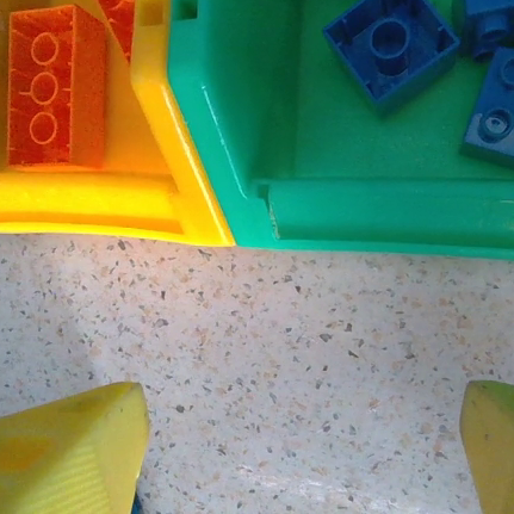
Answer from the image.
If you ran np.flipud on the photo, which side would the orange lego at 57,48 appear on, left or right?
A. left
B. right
A
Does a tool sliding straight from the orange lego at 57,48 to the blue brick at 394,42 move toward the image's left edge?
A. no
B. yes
A
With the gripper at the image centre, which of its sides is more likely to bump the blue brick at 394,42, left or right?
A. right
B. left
A
